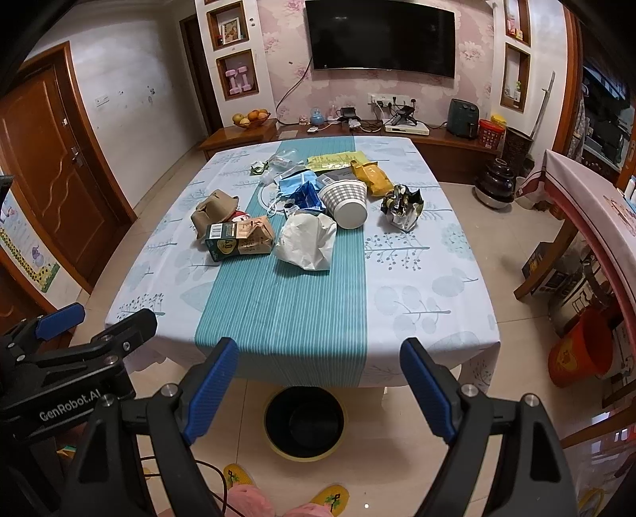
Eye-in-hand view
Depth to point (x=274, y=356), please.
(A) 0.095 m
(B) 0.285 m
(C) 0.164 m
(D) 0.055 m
B
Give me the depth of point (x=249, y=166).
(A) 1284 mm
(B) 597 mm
B
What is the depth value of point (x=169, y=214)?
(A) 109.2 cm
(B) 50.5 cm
B
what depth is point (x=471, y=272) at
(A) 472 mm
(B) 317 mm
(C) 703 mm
B
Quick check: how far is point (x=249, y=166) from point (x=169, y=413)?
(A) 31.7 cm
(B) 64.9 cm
B
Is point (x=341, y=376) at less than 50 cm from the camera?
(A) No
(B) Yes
B
